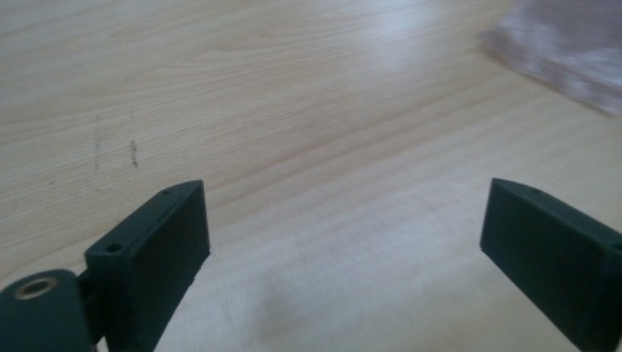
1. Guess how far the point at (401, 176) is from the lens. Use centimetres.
Somewhere near 15.8 cm.
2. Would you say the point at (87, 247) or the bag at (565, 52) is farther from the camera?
I'd go with the bag at (565, 52).
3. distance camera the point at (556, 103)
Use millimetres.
Estimated at 171 mm.
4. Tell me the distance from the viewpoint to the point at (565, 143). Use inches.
I'd estimate 6.2 in.
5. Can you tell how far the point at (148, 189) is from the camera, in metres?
The depth is 0.168 m.
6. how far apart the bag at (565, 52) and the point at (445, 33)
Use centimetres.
They're about 7.0 cm apart.
